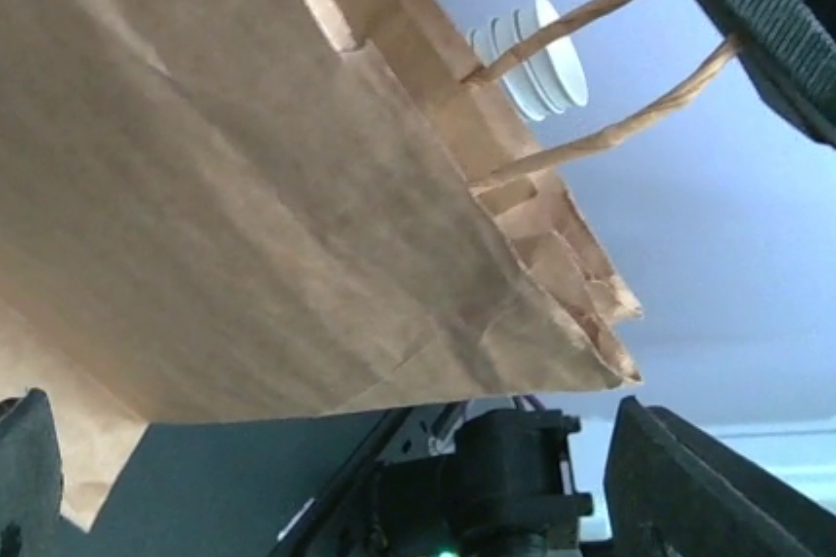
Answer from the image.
How far apart are the jaw tips and the brown paper bag located at [43, 129] (centimetres)? Answer in JSON. -> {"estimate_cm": 15.7}
